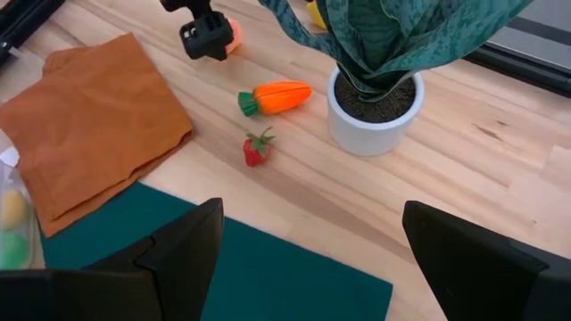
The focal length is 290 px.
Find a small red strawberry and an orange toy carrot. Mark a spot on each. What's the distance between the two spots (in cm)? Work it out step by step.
Small red strawberry: at (256, 146), depth ≈ 34.2 cm
Orange toy carrot: at (277, 97), depth ≈ 35.8 cm
Difference in the image plane ≈ 6.6 cm
Depth difference = 35.8 - 34.2 = 1.6 cm
Total distance = sqrt(difference in the image plane^2 + depth difference^2) = sqrt(6.6^2 + 1.6^2) = 6.8 cm
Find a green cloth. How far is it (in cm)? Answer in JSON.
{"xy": [278, 282], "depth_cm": 31.1}
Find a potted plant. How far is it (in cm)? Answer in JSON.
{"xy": [391, 38], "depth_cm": 21.6}
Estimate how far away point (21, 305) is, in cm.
3.6
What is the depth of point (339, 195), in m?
0.338
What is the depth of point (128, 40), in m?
0.454
